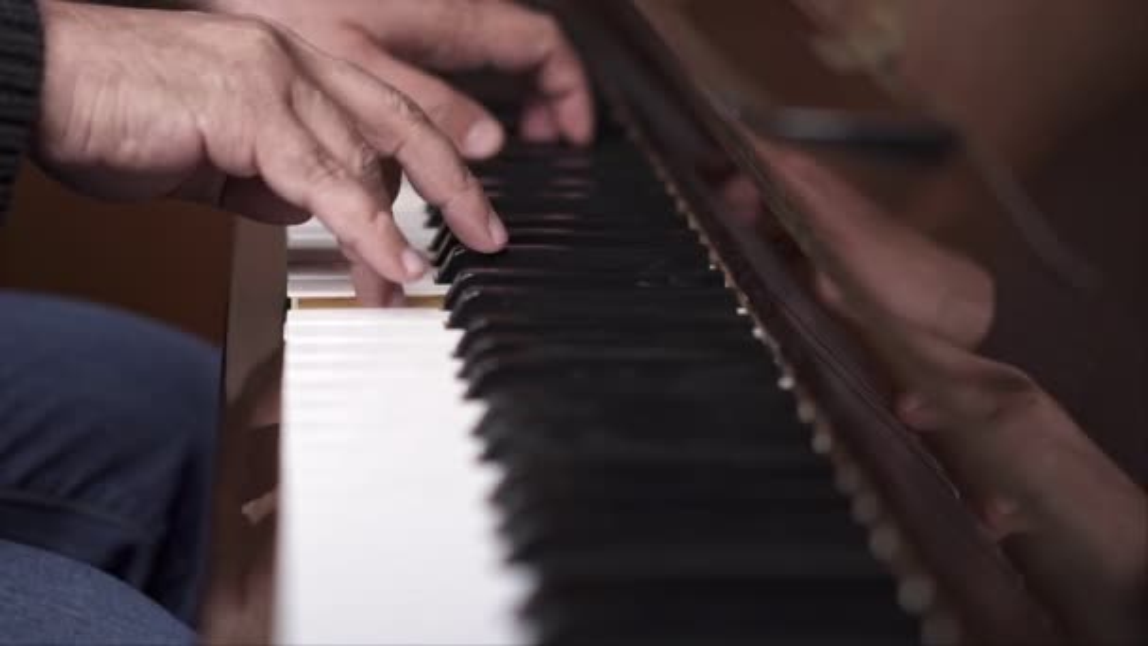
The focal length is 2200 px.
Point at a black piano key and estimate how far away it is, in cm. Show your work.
Position in the image: (588, 299)
Edges: (455, 303), (735, 299)
Apparent span = √((735 − 455)² + (303 − 299)²) = 280 px
True span ≈ 9.0 cm
Distance = focal length × true span ÷ apparent span = 2200 × 9.0 ÷ 280 = 70.7 cm
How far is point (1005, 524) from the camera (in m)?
0.610
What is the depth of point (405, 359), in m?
0.673
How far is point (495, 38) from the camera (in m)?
0.921
